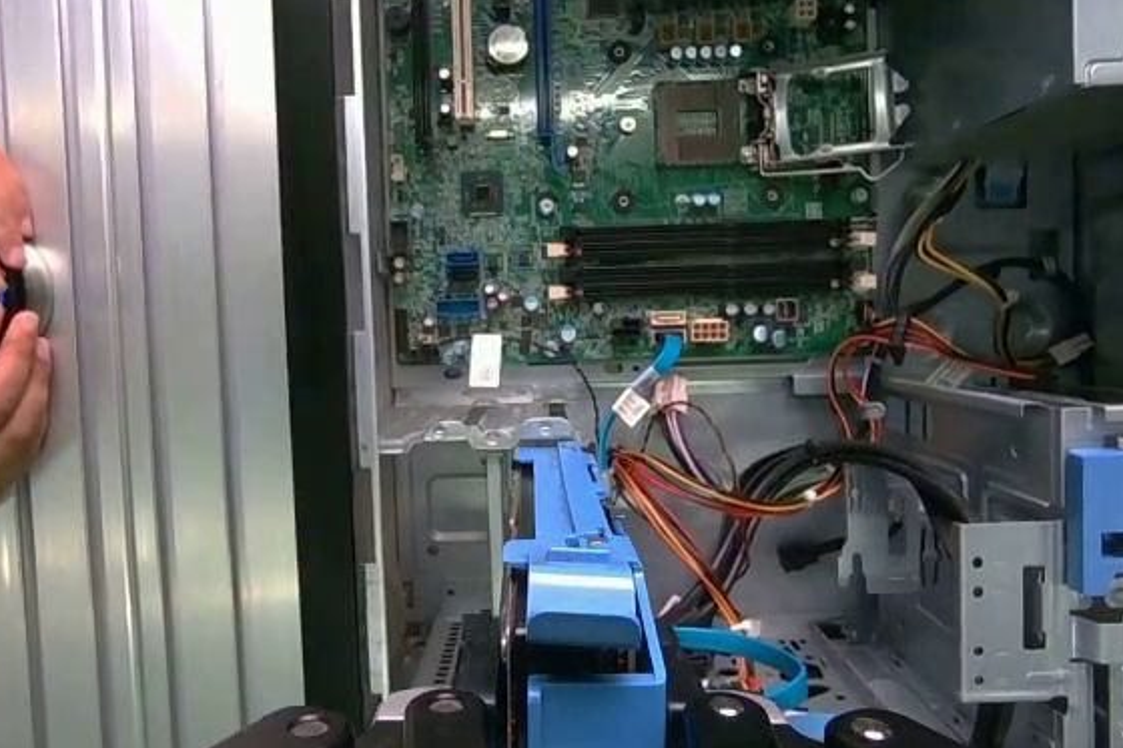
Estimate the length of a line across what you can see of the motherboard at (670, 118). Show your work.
Physical size ≈ 24.5 cm
Edges: (385, 122), (886, 115)
Size in the image = √((886 - 385)² + (122 - 115)²) = 501 px
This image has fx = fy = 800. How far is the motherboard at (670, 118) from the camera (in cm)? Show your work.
Depth = focal length × physical size / size in the image = 800 × 24.5 / 501 = 39.1 cm
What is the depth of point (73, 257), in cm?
43.1
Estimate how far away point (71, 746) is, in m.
0.441
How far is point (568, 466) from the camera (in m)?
0.210
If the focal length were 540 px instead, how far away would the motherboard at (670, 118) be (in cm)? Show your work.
Depth = focal length × physical size / size in the image = 540 × 24.5 / 501 = 26.4 cm
